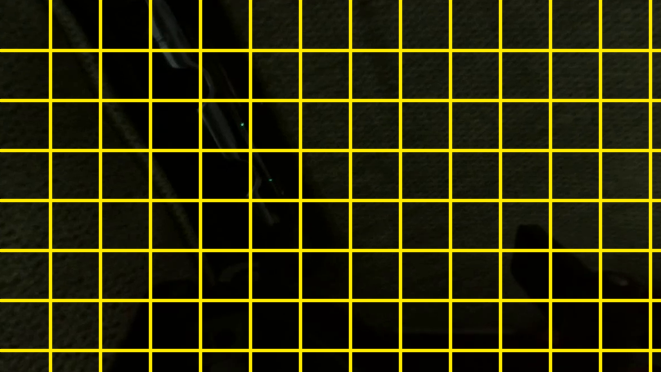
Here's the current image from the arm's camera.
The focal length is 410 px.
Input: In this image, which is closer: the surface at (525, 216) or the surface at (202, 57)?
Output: the surface at (202, 57)
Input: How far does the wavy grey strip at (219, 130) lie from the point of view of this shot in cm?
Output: 19.0cm
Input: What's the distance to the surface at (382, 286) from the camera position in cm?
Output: 23.5cm
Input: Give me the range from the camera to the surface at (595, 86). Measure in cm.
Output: 17.9cm
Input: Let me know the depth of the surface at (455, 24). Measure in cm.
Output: 17.4cm
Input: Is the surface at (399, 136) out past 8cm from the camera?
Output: yep
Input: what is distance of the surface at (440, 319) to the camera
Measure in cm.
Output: 24.0cm
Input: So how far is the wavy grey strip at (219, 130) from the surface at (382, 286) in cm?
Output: 12.4cm
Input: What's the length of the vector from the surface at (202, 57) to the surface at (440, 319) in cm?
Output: 18.9cm
